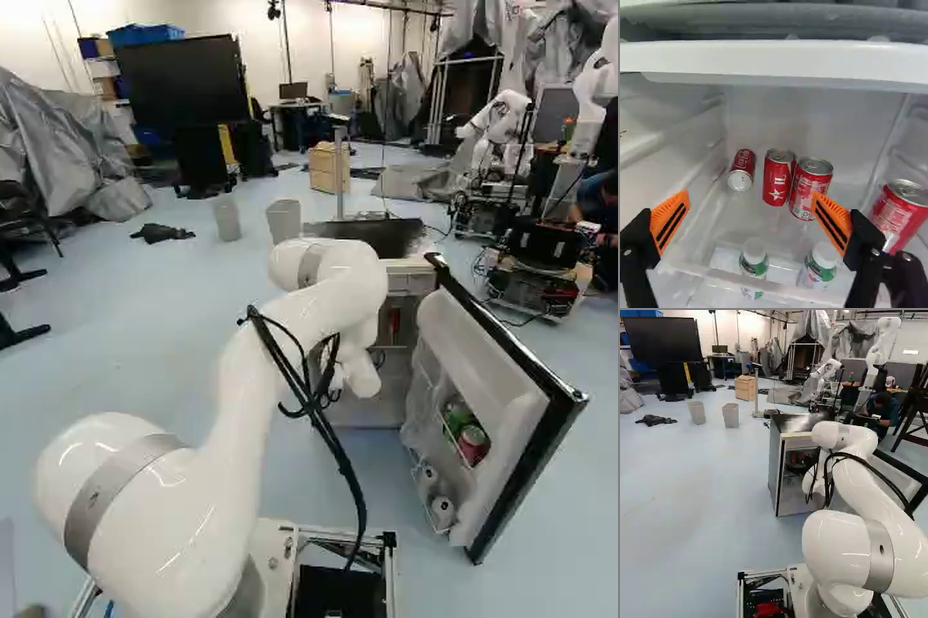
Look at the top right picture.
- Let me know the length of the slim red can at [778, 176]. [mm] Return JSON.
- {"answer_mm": 108}
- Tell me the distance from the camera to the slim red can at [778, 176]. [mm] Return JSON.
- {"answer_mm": 262}
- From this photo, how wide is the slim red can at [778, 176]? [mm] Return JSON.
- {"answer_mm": 50}
